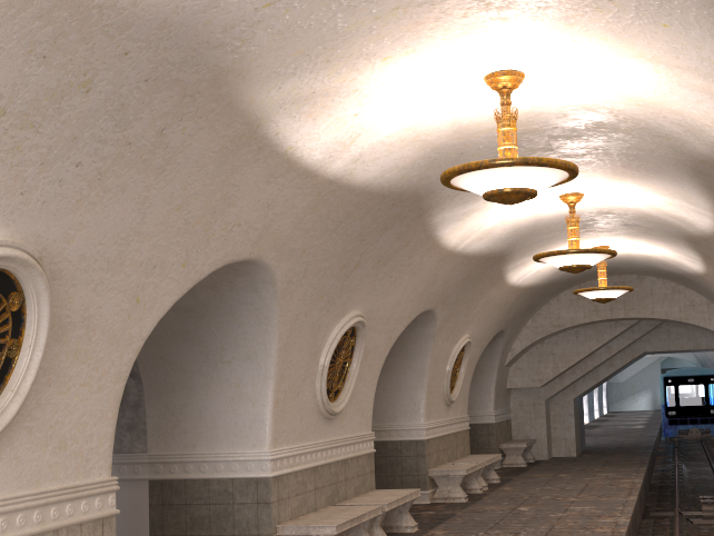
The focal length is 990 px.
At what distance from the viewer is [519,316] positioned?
2001 cm

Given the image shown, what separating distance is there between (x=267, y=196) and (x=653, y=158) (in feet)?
12.9

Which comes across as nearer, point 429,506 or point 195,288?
point 195,288

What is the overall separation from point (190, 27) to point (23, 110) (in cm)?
95

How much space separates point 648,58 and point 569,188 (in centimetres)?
509

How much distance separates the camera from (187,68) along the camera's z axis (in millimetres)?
5606

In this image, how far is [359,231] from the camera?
9.60 metres

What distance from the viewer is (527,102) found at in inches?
313

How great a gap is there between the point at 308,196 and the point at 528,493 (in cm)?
922

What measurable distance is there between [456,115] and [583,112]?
1.08m

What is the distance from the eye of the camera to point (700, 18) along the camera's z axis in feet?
17.5

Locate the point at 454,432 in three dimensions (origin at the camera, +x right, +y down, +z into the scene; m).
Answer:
(1.68, 2.84, 16.91)

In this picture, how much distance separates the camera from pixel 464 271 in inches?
544

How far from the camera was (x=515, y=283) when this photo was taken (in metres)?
17.0

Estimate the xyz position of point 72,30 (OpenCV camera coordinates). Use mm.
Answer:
(-1323, -1109, 4784)

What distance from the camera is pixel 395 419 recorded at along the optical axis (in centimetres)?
1527

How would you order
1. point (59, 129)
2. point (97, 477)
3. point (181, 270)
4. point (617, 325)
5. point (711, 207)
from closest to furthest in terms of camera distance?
1. point (59, 129)
2. point (97, 477)
3. point (181, 270)
4. point (711, 207)
5. point (617, 325)

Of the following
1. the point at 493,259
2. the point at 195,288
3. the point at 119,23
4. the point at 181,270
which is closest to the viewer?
the point at 119,23

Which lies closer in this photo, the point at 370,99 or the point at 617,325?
the point at 370,99

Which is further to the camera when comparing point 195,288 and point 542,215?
point 542,215

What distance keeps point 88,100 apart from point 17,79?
1.69ft

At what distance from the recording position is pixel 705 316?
66.1ft

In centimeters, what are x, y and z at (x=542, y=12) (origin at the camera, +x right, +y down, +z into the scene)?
(113, -155, 598)
